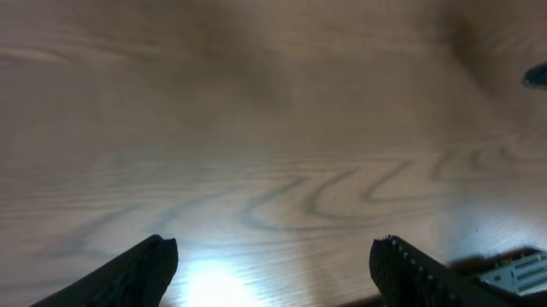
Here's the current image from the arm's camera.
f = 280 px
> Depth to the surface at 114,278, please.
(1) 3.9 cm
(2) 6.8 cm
(2)
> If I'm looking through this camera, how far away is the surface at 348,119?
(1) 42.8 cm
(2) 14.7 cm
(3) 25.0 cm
(1)
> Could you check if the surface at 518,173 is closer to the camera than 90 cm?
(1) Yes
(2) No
(1)
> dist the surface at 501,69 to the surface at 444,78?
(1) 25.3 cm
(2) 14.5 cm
(2)
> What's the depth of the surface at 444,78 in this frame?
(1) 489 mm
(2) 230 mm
(1)
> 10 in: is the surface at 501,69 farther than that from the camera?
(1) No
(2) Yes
(2)
